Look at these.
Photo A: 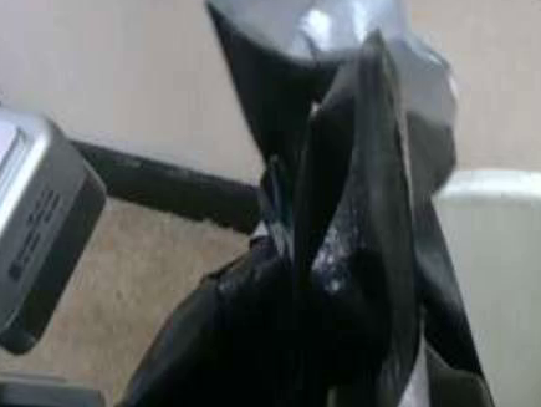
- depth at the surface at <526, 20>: 398 mm
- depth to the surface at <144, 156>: 679 mm
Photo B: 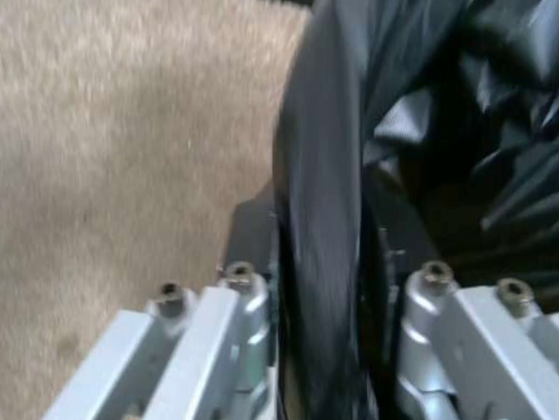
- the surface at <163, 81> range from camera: 380 mm
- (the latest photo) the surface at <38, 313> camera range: 302 mm
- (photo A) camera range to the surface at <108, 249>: 676 mm
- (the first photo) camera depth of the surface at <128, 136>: 675 mm
